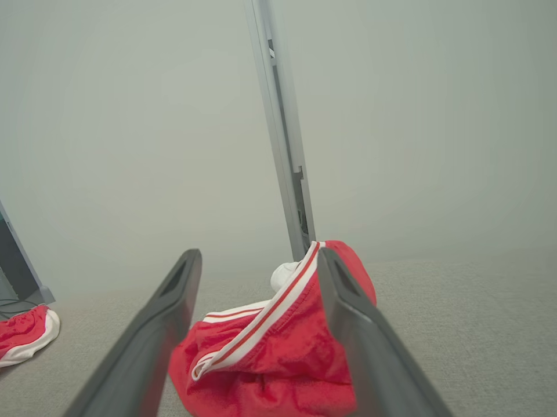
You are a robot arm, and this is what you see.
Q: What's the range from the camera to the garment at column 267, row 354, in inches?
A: 8.2 inches, roughly.
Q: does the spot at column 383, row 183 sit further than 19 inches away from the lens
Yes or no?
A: Yes
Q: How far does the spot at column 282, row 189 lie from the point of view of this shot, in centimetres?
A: Maybe 74.9 centimetres.
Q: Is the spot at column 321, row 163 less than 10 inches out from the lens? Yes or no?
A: No
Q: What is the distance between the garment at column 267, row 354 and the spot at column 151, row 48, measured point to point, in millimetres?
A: I get 755 millimetres.
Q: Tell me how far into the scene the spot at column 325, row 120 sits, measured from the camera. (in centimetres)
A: It's about 69.0 centimetres away.
